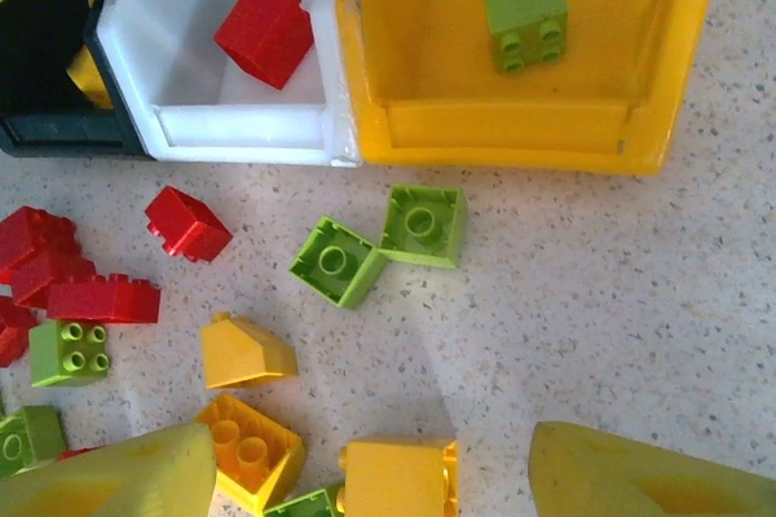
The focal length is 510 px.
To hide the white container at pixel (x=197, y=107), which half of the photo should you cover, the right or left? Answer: Left
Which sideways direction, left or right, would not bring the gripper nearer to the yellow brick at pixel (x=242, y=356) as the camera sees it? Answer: Right
